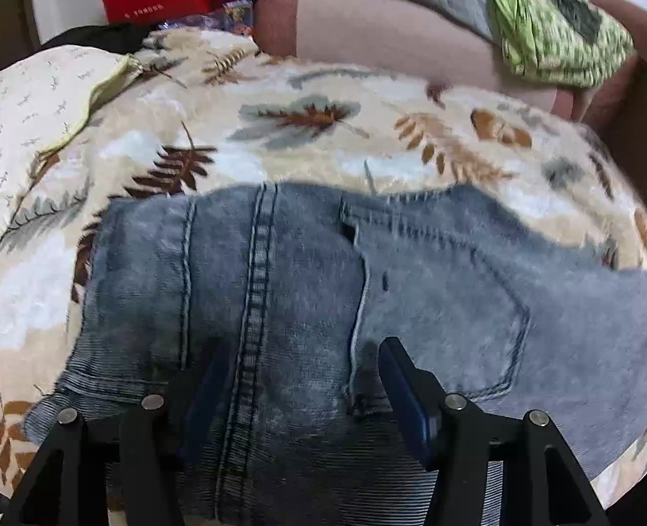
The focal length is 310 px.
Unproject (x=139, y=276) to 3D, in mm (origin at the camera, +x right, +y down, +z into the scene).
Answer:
(-93, 7, 135)

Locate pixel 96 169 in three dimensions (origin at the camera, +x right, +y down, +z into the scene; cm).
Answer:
(-17.6, -7.5, 18.2)

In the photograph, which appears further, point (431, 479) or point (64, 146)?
point (64, 146)

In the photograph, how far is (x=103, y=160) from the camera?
186mm

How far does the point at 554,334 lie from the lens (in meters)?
0.163

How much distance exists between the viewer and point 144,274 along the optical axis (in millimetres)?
135

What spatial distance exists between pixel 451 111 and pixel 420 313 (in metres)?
0.376

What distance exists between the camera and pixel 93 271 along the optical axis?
0.138 metres

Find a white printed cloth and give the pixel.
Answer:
(6,133)

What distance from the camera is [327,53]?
50.1 centimetres

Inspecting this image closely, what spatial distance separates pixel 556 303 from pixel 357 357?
16.6cm

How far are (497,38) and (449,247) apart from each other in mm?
592

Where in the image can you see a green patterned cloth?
[550,33]

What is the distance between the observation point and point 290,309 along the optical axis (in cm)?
13.6

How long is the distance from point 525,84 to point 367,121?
50.4cm

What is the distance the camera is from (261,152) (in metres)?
0.264

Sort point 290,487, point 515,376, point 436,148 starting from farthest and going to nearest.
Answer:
point 436,148, point 515,376, point 290,487

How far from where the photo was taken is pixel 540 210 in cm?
27.2

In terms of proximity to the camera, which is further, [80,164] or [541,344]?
[80,164]
